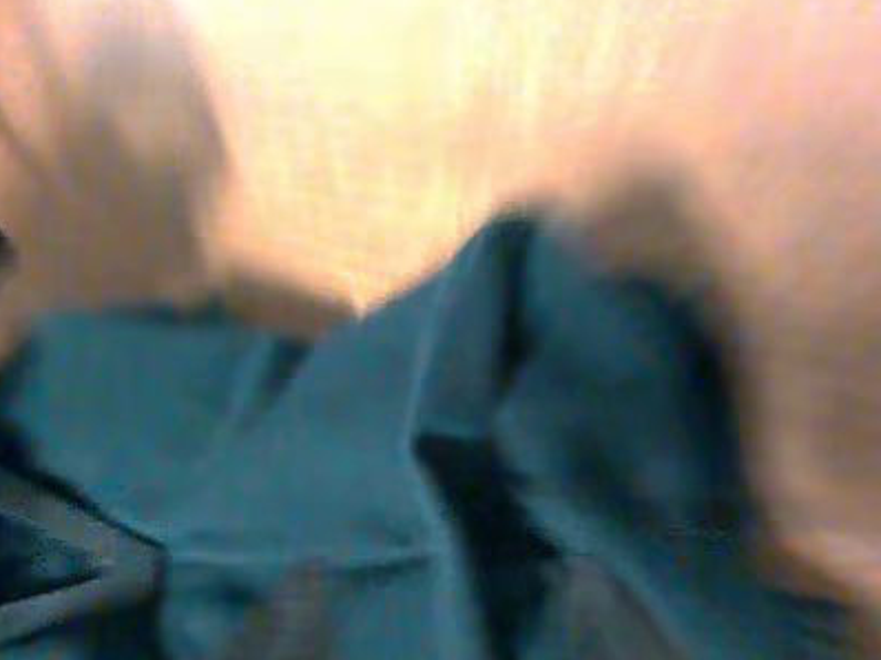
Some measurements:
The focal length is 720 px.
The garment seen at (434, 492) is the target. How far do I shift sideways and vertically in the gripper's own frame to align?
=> Left 0.4 cm; down 3.7 cm.
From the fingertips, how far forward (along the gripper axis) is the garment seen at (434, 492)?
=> About 7.8 cm.
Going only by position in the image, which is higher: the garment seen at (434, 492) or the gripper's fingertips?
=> The garment seen at (434, 492).
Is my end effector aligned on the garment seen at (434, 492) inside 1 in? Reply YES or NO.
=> NO
